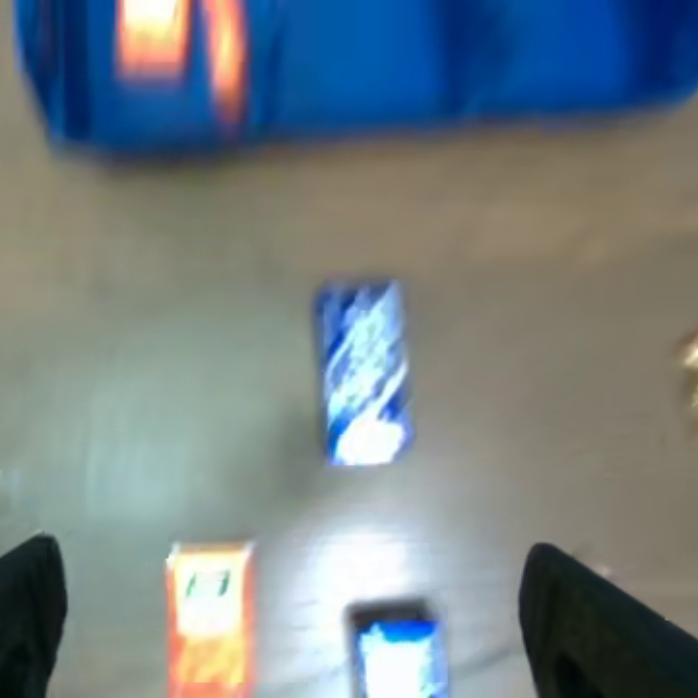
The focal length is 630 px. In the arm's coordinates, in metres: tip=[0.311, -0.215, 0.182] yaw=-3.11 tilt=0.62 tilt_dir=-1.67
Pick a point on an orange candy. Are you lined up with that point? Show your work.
Orange candy: pixel (210, 619)
Where the gripper would land, going straight down: (267, 491)
Error right in the image: about -0.025 m
Error up in the image: about -0.056 m
Image right, in the arm's axes = (cos(yaw), sin(yaw)) = (cos(-3.11), sin(-3.11)) = (-1.000, -0.032)
Image up, in the arm's axes = (-sin(yaw), cos(yaw)) = (0.032, -1.000)
Move = error right * image right + error up * image up = -0.025 * (-1.000, -0.032) + (-0.056) * (0.032, -1.000) = (0.023, 0.057) m
New position = tip + move = (0.311, -0.215) + (0.023, 0.057) = (0.334, -0.158) m
Distance to move = sqrt(0.023^2 + 0.057^2) = 0.061 m
Lined up (within 0.02 m)? 0.061 >= 0.02, so no
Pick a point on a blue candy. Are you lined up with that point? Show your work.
Blue candy: pixel (363, 373)
Where the gripper would land, going straight down: (267, 491)
Error right in the image: about 0.040 m
Error up in the image: about 0.053 m
Image right, in the arm's axes = (cos(yaw), sin(yaw)) = (cos(-3.11), sin(-3.11)) = (-1.000, -0.032)
Image up, in the arm's axes = (-sin(yaw), cos(yaw)) = (0.032, -1.000)
Move = error right * image right + error up * image up = 0.040 * (-1.000, -0.032) + 0.053 * (0.032, -1.000) = (-0.038, -0.054) m
New position = tip + move = (0.311, -0.215) + (-0.038, -0.054) = (0.273, -0.269) m
Distance to move = sqrt((-0.038)^2 + (-0.054)^2) = 0.066 m
Lined up (within 0.02 m)? 0.066 >= 0.02, so no
